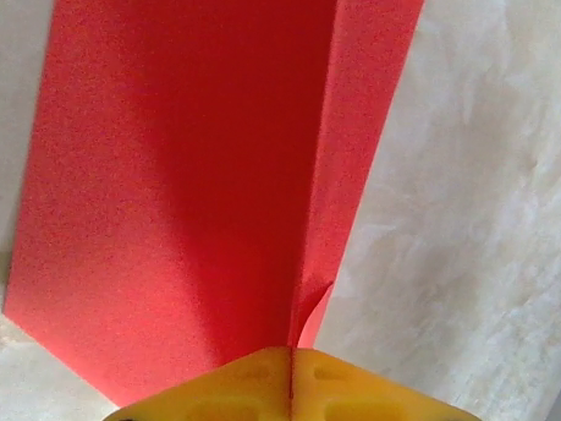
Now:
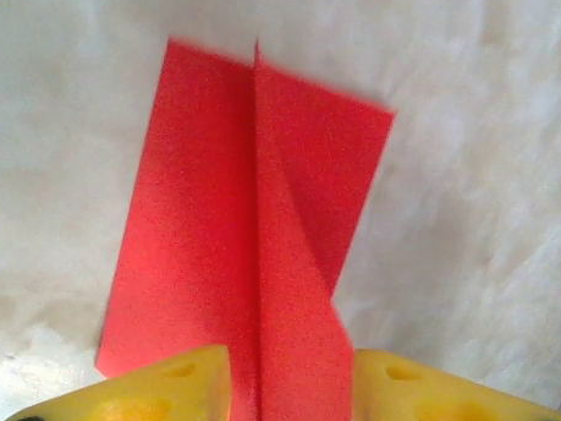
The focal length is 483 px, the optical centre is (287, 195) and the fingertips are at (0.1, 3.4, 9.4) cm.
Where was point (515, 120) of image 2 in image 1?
out of view
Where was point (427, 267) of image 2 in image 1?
[462, 176]
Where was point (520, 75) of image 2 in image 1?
out of view
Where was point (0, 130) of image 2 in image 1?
out of view
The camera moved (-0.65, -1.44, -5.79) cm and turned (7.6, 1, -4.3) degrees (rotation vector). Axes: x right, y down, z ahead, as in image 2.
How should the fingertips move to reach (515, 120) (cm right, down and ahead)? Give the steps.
Same point in image 1: out of view, so can't triangulate
Depth ~ 26.7 cm
Right of the camera = (x - centre x) * depth / focal length = (515 - 287) * 26.7 / 483 = 12.6 cm
Down from the camera = (y - centre y) * depth / focal length = (120 - 195) * 26.7 / 483 = -4.1 cm
From the fingertips = (right, down, depth) - fingertips = (12.6, -4.1, 26.7) - (0.1, 3.4, 9.4) = (12.5, -7.5, 17.3) cm
Would closing now pinch that exact spot? no
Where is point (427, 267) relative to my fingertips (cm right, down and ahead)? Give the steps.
Same point in image 1: (462, 176)
Lens distortion: small
Corrected for the turn = (462, 176) rotated by (-7.6, -1, 4.3) degrees = (452, 253)
Shift in x = 452 - 427 = 25 px
Pixels from centre = 452 - 287 = 165 px
Depth = (focal length * move right - pixels from centre * move ahead) / shift = (483 * (-0.65) - 165 * (-5.79)) / 25 = (-313.95 - (-955.35)) / 25 = 641.4 / 25 = 25.7 cm
Right of the camera = (x - centre x) * depth / focal length = (427 - 287) * 25.7 / 483 = 7.4 cm
Down from the camera = (y - centre y) * depth / focal length = (267 - 195) * 25.7 / 483 = 3.8 cm
From the fingertips = (right, down, depth) - fingertips = (7.4, 3.8, 25.7) - (0.1, 3.4, 9.4) = (7.3, 0.4, 16.3) cm
Would closing now pinch that exact spot? no
